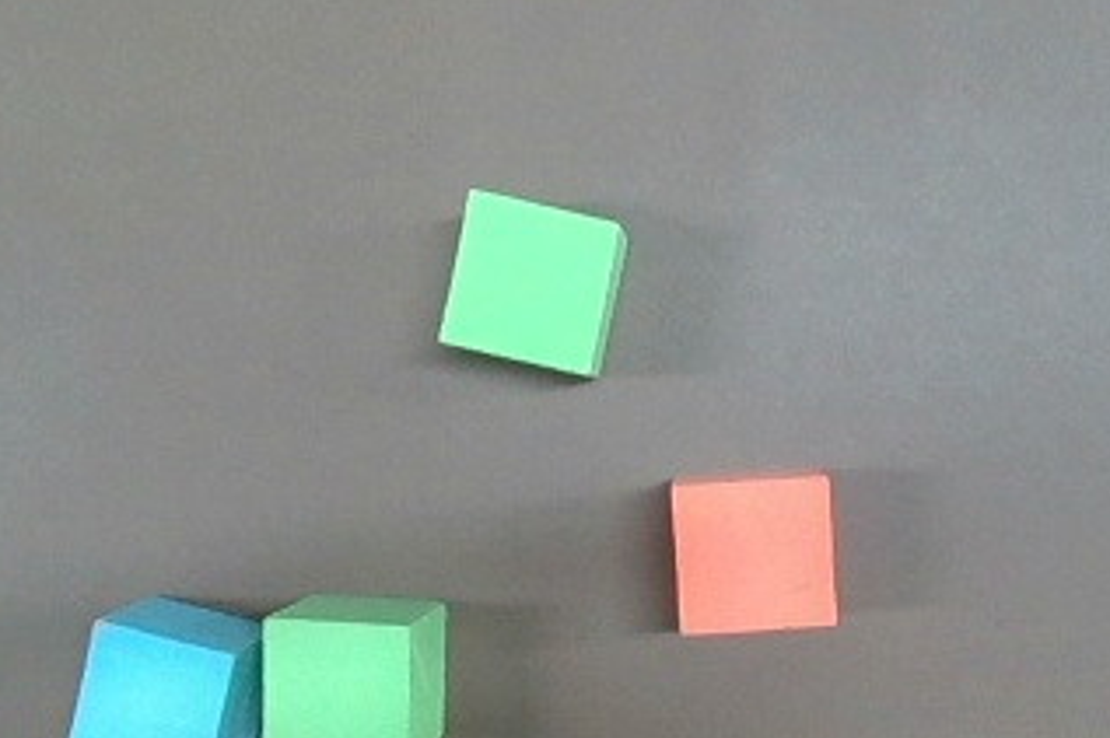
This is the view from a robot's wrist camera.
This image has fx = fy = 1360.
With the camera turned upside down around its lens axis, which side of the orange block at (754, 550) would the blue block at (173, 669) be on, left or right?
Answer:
right
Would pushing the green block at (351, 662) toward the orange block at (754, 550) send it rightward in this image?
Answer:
yes
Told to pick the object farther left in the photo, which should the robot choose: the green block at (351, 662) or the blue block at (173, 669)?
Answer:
the blue block
